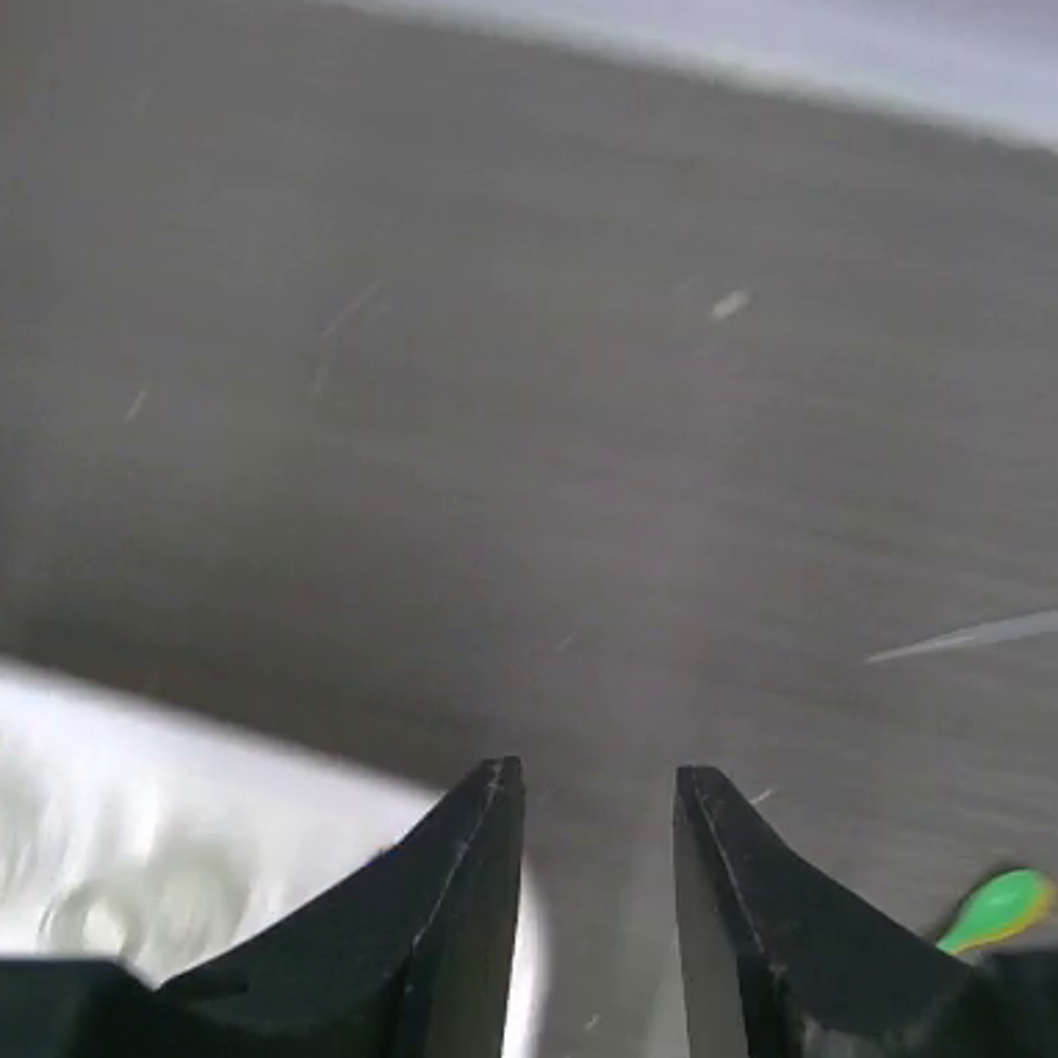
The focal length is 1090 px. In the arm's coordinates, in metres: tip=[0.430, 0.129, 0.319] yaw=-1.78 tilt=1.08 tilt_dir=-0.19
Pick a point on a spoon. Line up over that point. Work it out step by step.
Spoon: at (992, 909)
Where the gripper would land: (627, 851)
Offset right in the image ≈ 0.143 m
Offset up in the image ≈ -0.024 m
Image right, in the arm's axes = (cos(yaw), sin(yaw)) = (cos(-1.78), sin(-1.78)) = (-0.208, -0.978)
Image up, in the arm's axes = (-sin(yaw), cos(yaw)) = (0.978, -0.208)
Move = offset right × image right + offset up × image up = 0.143 × (-0.208, -0.978) + (-0.024) × (0.978, -0.208) = (-0.053, -0.135) m
Target = tip + move = (0.430, 0.129) + (-0.053, -0.135) = (0.377, -0.006) m
Length of the move = √((-0.053)² + (-0.135)²) = 0.145 m
Lined up before the move (within 0.02 m)? 0.145 ≥ 0.02, so no
